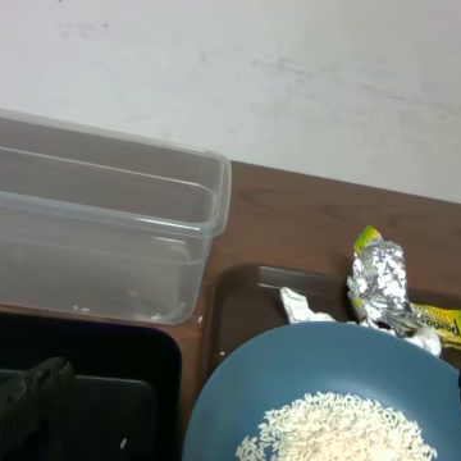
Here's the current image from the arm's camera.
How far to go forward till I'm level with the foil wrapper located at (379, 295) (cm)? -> 23 centimeters
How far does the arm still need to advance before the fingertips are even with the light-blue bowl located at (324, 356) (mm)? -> 150 millimeters
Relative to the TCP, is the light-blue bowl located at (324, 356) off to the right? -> Yes
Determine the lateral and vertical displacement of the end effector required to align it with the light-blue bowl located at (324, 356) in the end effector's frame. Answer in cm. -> Right: 4 centimeters; down: 13 centimeters
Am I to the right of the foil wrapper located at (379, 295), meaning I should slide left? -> No
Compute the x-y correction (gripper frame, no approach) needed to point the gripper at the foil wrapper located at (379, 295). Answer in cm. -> Right: 10 centimeters; down: 14 centimeters
